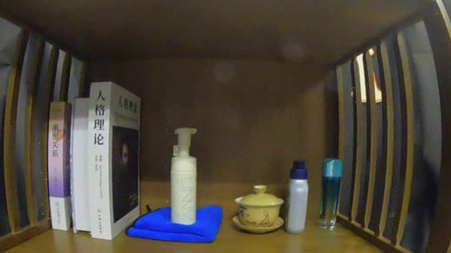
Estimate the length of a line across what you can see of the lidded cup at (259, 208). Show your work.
Physical size ≈ 7.2 cm
Edges: (236, 208), (280, 208)
Apparent size = 280 − 236 = 44 px
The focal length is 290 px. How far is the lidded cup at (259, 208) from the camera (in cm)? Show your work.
Depth = focal length × physical size / apparent size = 290 × 7.2 / 44 = 47.5 cm
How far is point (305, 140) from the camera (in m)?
0.562
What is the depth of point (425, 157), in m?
0.798
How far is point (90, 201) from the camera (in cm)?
40.2
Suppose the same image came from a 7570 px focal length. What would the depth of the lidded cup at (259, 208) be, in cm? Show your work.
Depth = focal length × physical size / apparent size = 7570 × 7.2 / 44 = 1238.7 cm
